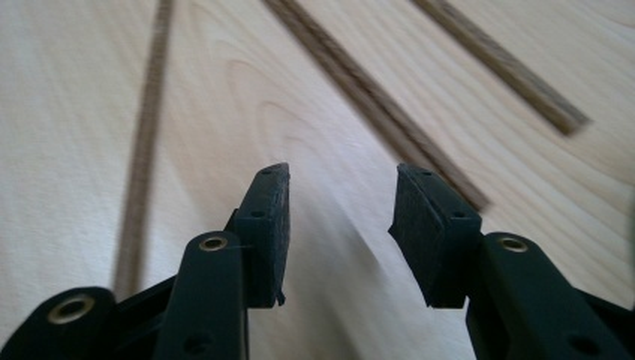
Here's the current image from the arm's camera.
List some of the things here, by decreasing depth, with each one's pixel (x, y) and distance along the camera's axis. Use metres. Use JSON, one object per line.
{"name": "brown wooden stick", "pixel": [545, 99], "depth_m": 0.155}
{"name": "brown wooden stick", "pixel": [391, 123], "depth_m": 0.147}
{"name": "brown wooden stick", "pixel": [134, 219], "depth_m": 0.120}

